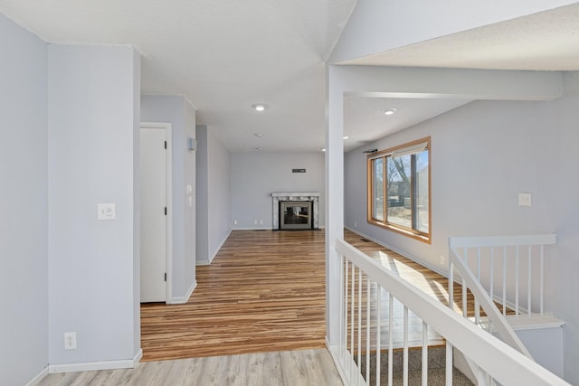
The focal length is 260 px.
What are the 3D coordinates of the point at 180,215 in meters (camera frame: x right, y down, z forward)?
(-1.21, 0.25, 2.92)

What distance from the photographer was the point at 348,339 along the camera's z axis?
237 centimetres

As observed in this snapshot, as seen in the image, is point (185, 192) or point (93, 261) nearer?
point (93, 261)

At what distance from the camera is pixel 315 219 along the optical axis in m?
7.70

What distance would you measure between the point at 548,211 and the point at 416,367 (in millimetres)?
1873

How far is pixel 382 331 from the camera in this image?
2.38m

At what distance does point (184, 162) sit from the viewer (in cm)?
293

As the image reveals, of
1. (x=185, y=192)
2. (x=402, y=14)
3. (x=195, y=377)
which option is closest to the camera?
(x=402, y=14)

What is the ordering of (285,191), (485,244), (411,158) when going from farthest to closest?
(285,191) > (411,158) > (485,244)

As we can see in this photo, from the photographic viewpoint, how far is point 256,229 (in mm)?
7582

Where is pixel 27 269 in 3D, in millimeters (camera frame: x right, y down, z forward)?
(-1657, 486, 1669)

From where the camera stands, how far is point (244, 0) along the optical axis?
1477mm

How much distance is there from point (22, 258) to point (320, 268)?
3371mm

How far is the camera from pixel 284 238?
21.1 feet

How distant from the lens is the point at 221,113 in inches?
142

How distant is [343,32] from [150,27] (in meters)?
1.26

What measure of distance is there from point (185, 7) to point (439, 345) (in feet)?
10.2

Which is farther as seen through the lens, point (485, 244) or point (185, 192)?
point (185, 192)

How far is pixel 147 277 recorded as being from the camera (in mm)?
2885

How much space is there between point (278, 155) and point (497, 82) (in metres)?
5.93

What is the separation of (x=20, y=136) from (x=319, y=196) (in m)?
6.65

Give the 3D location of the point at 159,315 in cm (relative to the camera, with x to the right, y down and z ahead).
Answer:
(-130, 123, 263)

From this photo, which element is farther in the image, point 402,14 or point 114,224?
point 114,224
